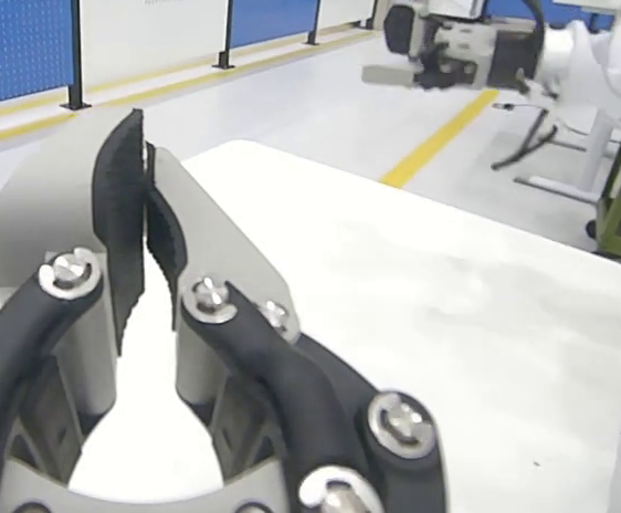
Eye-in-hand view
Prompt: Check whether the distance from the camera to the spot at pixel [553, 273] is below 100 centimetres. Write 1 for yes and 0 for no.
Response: 1

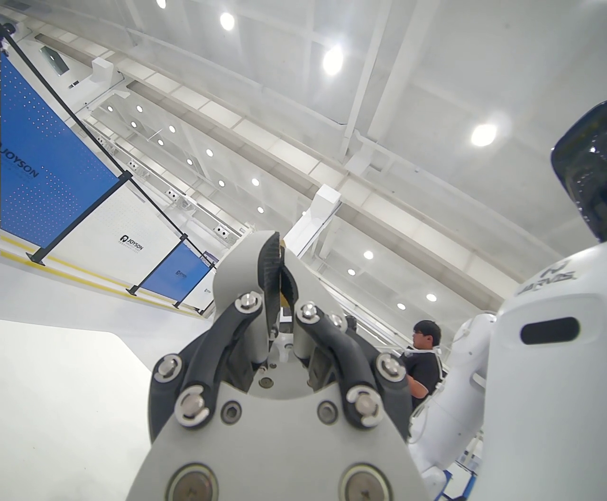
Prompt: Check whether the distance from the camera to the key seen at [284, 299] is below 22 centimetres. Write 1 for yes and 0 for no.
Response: 1

